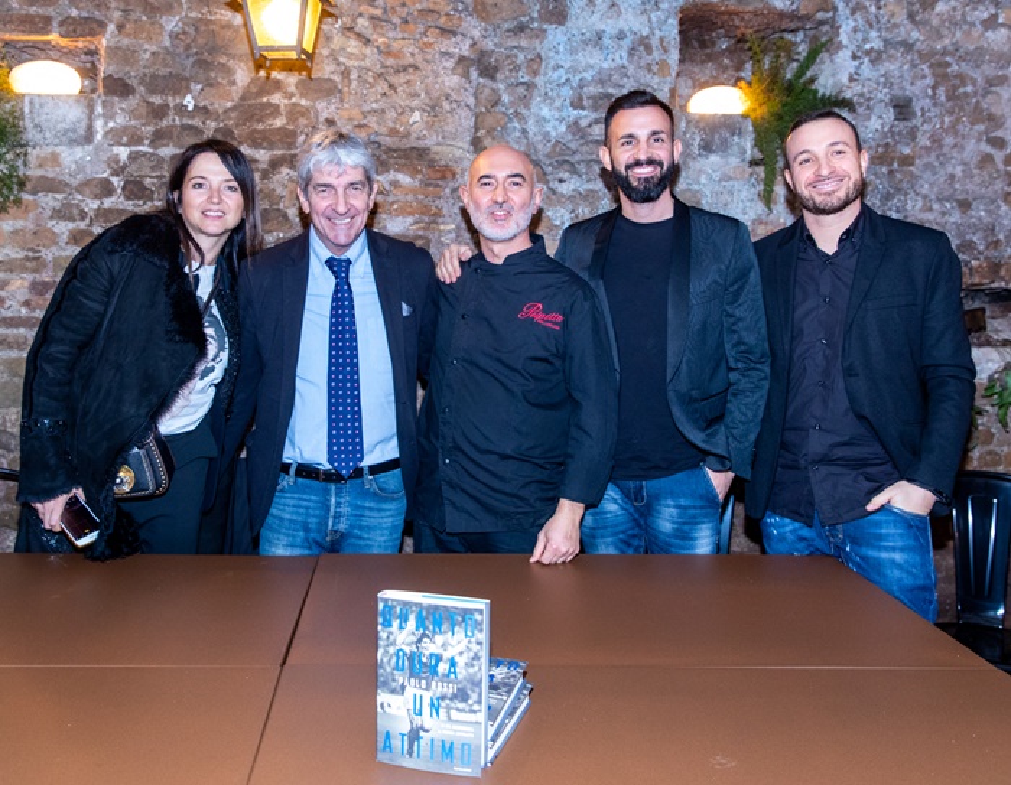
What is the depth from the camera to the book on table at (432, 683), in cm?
144.3
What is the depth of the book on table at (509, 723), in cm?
153.6
